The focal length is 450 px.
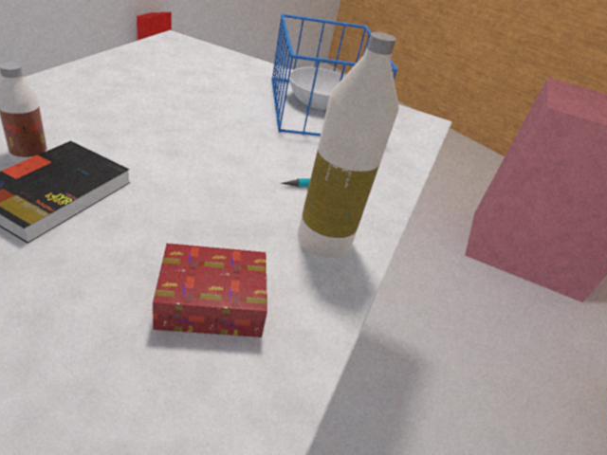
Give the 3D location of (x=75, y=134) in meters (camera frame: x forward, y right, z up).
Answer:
(0.822, -0.427, 0.175)

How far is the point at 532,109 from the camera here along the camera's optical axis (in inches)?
85.81

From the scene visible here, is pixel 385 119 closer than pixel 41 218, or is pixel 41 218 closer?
pixel 385 119

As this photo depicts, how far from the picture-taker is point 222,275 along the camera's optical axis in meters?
0.550

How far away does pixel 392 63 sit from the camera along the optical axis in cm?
93.7

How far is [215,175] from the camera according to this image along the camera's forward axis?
0.802 meters

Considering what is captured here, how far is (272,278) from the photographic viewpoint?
2.074 ft

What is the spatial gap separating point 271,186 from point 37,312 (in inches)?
16.85

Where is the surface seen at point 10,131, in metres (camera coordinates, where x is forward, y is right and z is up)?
(0.683, -0.460, 0.151)

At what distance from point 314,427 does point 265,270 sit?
19.2 cm

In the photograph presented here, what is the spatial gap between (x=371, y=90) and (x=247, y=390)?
1.214 ft

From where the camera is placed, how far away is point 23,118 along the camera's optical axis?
0.675 m

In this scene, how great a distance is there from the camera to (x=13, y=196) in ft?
2.025

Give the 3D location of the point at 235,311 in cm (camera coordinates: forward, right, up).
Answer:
(51.6, -7.8, -9.6)

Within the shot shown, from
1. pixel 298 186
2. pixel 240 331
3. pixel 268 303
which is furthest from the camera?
pixel 298 186

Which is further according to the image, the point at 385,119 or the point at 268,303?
the point at 268,303

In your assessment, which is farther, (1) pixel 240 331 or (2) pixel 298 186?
(2) pixel 298 186

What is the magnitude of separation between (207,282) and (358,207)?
0.238m

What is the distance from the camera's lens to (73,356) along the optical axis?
479 millimetres

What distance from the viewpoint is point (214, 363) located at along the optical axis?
0.509 meters

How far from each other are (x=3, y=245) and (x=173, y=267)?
0.245 meters

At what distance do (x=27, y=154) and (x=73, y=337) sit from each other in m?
0.377

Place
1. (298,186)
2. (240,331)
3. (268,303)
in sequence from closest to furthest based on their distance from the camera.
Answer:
1. (240,331)
2. (268,303)
3. (298,186)
